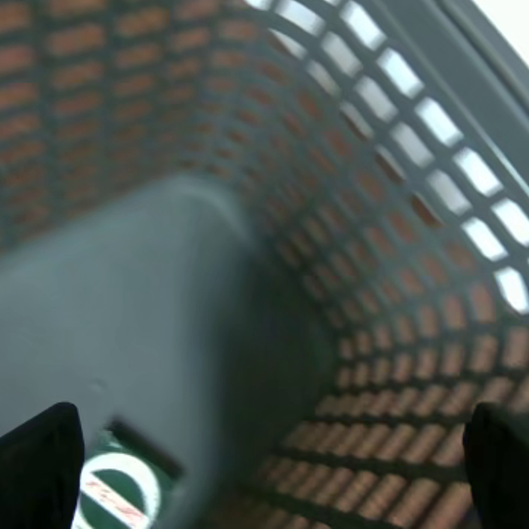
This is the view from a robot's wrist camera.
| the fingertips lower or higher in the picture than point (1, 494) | higher |
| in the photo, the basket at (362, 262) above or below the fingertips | above |
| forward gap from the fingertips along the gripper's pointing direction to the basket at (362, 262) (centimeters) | 25.7 |
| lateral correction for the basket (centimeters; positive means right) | 6.9 |
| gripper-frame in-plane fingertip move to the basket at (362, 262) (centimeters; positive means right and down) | (6.9, 9.1) |
